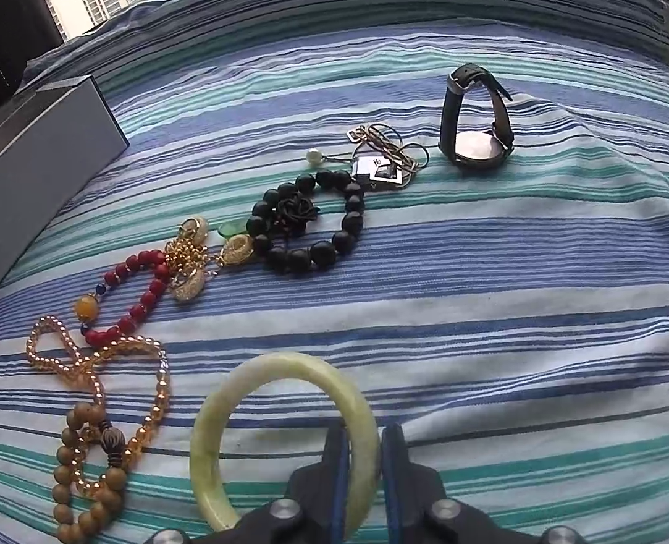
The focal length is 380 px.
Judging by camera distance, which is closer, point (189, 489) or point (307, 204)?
point (189, 489)

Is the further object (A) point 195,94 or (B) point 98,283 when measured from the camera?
(A) point 195,94

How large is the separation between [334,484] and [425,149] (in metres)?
0.225

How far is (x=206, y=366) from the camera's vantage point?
18.1 centimetres

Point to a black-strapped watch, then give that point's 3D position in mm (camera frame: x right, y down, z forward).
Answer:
(476,115), at (111, -131, 277)

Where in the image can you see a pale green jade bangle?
(240, 390)

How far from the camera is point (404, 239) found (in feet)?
0.683

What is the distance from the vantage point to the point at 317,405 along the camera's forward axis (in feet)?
0.518

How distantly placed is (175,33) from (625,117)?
61.3cm

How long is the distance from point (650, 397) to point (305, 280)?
188 millimetres

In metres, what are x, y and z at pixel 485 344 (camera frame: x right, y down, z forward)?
(0.068, 0.032, 0.161)

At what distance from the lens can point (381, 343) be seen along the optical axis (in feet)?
0.562

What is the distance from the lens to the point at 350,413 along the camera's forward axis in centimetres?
11.5

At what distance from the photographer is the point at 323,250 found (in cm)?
20.2

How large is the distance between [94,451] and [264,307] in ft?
0.421

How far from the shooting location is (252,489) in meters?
0.139

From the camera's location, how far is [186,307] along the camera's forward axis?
20.8 centimetres

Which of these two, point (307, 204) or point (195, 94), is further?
point (195, 94)

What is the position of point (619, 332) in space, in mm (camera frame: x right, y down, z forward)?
(143, 25, 151)
